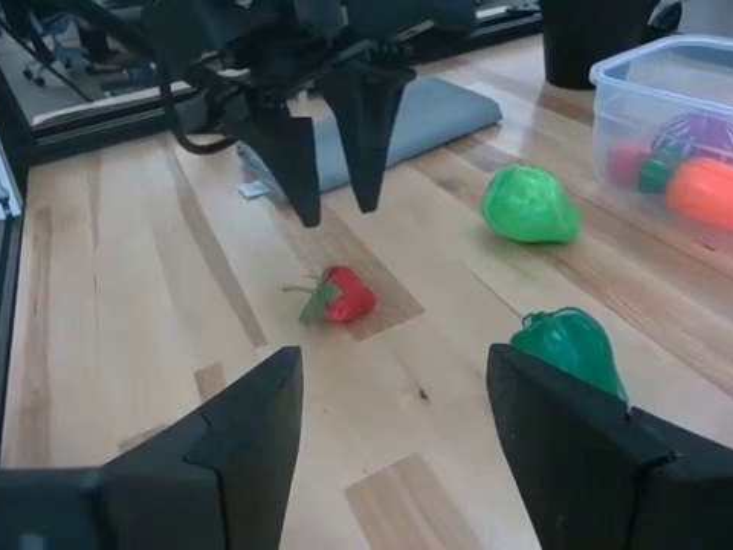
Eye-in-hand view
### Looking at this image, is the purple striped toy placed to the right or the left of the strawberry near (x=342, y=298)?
right

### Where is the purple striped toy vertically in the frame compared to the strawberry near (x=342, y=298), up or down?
up

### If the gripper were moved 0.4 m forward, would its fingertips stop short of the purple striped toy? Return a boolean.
false

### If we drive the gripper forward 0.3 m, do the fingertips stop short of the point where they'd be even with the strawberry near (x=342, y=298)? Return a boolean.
false

